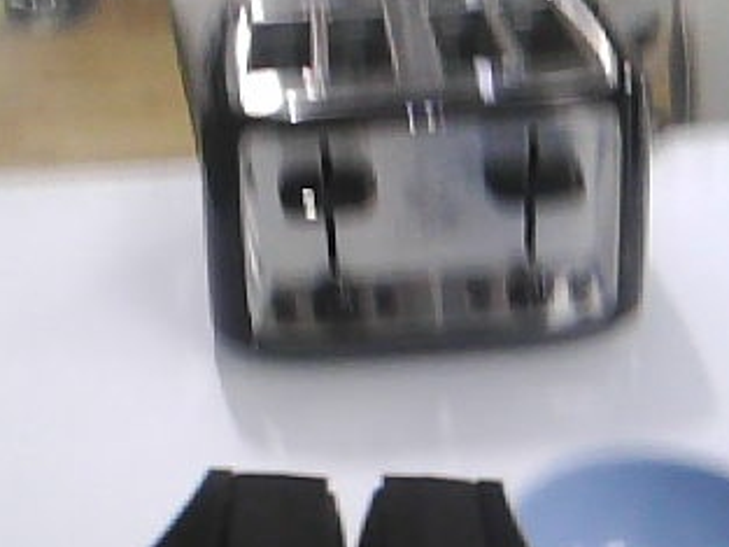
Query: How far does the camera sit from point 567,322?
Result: Maybe 687mm.
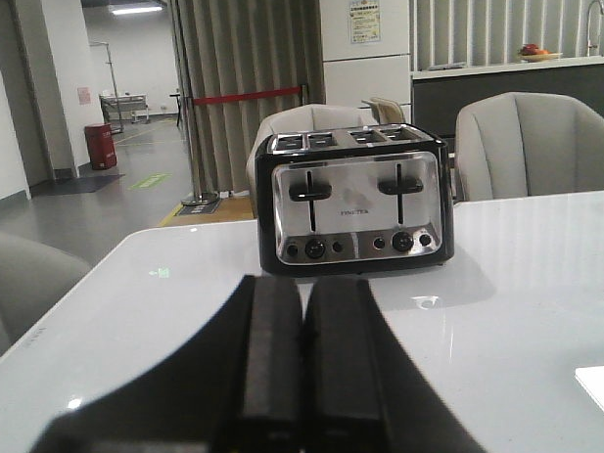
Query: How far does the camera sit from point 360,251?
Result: Maybe 637mm.
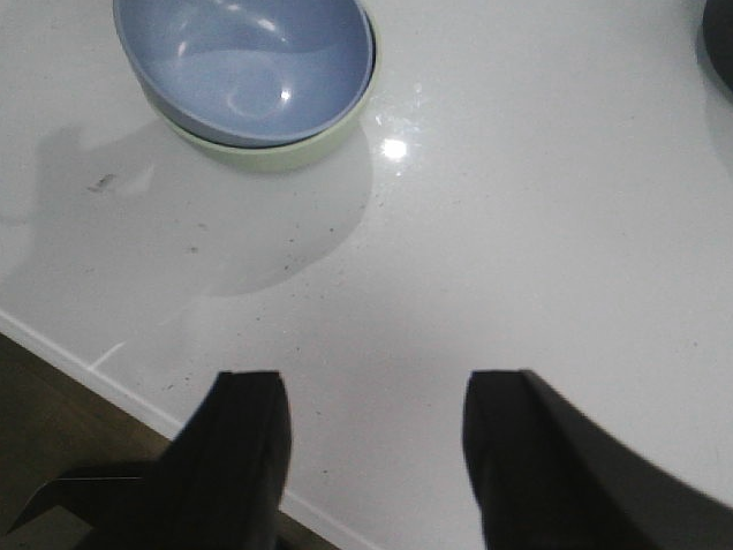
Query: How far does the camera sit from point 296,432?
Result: Maybe 302mm.
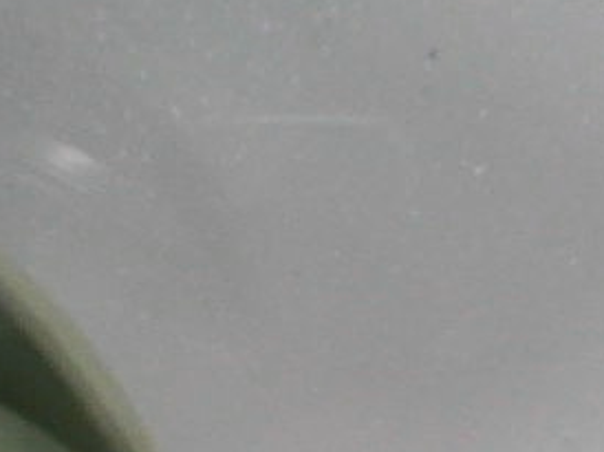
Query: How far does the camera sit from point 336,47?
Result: Maybe 156mm.
